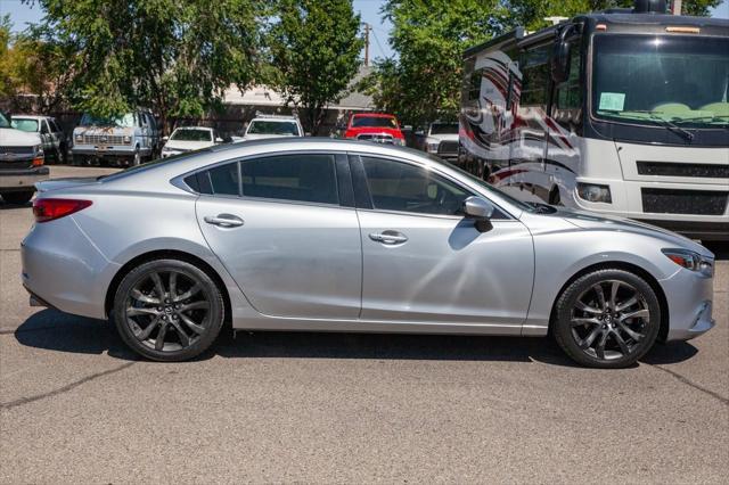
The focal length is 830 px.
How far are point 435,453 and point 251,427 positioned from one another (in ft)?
3.41

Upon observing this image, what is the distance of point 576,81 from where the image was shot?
417 inches

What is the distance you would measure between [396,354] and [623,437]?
1.97 metres

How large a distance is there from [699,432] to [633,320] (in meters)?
1.30

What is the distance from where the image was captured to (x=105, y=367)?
5641 millimetres

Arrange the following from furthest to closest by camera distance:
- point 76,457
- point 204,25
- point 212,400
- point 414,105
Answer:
1. point 414,105
2. point 204,25
3. point 212,400
4. point 76,457

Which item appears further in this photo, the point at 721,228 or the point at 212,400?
the point at 721,228

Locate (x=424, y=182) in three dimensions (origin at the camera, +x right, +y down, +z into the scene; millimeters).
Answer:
(422, -422, 5883)

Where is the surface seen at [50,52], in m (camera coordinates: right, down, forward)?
(-11.98, -7.24, 31.86)

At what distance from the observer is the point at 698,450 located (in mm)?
4461

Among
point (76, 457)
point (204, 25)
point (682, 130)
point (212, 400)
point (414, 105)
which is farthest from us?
point (414, 105)

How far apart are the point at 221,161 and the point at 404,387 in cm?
203

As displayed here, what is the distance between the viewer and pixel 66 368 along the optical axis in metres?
5.61

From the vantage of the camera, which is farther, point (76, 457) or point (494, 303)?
point (494, 303)

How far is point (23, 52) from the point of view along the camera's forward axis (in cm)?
3981

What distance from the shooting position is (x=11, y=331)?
6535mm

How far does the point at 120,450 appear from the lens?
13.9 ft

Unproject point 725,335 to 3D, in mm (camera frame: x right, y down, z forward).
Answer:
(3045, 784, 7047)

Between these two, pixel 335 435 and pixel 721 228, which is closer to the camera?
pixel 335 435

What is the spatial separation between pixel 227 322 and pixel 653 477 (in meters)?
3.24

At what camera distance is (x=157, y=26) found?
30828 mm

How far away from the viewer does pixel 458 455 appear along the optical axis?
4262 mm

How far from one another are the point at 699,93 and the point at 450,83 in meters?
30.3
